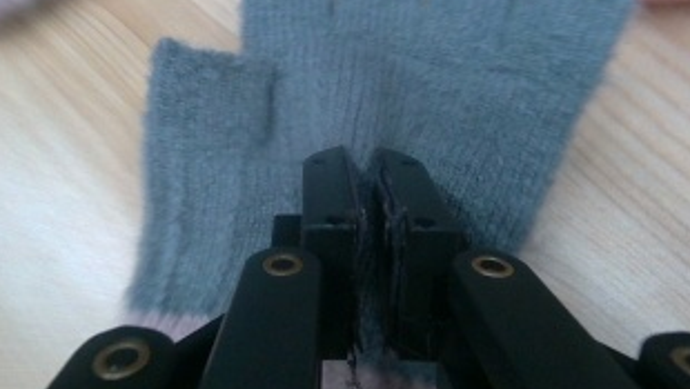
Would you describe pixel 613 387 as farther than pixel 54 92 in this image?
No

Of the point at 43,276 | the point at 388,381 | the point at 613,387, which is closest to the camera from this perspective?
the point at 613,387

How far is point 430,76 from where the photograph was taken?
0.098m

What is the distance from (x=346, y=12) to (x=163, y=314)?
77 mm

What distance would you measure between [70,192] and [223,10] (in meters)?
0.070

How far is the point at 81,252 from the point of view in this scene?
0.124 metres

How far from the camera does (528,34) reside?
96 millimetres

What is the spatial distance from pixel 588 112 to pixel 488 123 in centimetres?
6.0

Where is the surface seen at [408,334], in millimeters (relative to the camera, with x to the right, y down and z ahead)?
(10, 22, 77)

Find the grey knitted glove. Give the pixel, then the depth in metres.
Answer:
(397,92), 0.098 metres

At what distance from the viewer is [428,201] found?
7.6cm

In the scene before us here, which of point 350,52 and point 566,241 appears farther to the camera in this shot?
point 566,241

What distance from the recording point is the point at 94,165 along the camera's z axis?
0.428ft

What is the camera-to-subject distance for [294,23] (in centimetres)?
10.6

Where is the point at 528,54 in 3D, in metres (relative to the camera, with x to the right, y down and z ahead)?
(0.036, -0.028, 0.096)

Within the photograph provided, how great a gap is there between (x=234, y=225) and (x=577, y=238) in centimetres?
8.8

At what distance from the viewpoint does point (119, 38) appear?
5.55 inches

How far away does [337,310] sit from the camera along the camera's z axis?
77 mm
